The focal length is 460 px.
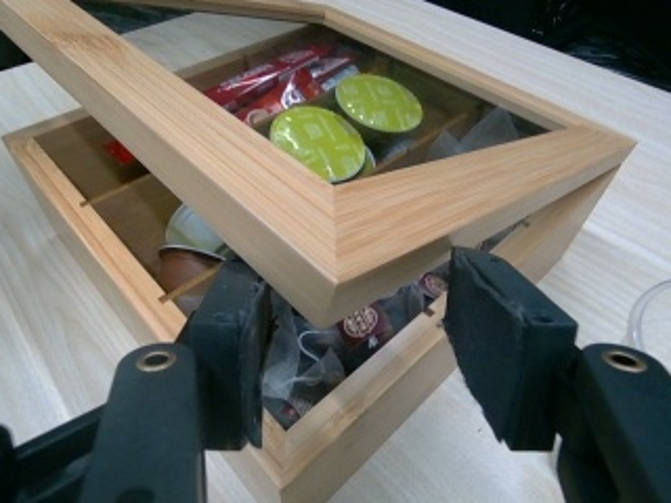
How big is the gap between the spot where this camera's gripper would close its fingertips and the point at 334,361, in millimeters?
82

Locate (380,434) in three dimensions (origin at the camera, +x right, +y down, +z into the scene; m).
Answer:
(0.018, 0.075, 0.188)

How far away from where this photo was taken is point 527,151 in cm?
18.5

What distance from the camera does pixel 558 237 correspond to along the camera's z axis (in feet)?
0.766

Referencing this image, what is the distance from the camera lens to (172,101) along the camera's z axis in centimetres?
12.3

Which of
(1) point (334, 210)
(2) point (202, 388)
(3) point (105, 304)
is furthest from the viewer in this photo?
(3) point (105, 304)

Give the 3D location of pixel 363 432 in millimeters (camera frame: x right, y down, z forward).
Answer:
(10, 64, 162)

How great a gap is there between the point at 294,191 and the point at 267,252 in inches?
0.64

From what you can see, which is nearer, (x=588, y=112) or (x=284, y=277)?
(x=284, y=277)

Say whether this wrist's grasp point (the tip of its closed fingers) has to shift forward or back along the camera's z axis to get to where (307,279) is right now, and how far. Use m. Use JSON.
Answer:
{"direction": "back", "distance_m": 0.034}

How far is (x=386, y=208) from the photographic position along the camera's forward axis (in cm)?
9.7

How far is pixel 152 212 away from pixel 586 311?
24.6 centimetres

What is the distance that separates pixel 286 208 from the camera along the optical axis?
0.087m

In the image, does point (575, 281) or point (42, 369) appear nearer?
point (42, 369)

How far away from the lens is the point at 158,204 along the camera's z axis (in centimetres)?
22.4

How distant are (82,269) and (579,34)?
2241 mm

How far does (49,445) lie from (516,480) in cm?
20.2

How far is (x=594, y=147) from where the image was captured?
0.211m

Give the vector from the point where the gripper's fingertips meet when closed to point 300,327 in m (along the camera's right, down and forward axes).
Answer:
(-0.020, 0.027, 0.084)

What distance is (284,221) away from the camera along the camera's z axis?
84 mm

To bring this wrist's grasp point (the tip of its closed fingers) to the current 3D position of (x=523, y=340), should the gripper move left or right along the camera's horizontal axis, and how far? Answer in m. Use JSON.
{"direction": "right", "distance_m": 0.023}

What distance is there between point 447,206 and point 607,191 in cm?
29.4

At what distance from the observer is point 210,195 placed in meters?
0.090

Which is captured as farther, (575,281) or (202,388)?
(575,281)

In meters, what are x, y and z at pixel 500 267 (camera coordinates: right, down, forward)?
(0.032, 0.003, 0.090)

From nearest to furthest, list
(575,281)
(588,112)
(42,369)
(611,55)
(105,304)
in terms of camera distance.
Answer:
1. (42,369)
2. (105,304)
3. (575,281)
4. (588,112)
5. (611,55)

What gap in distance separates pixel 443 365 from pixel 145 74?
0.533 ft
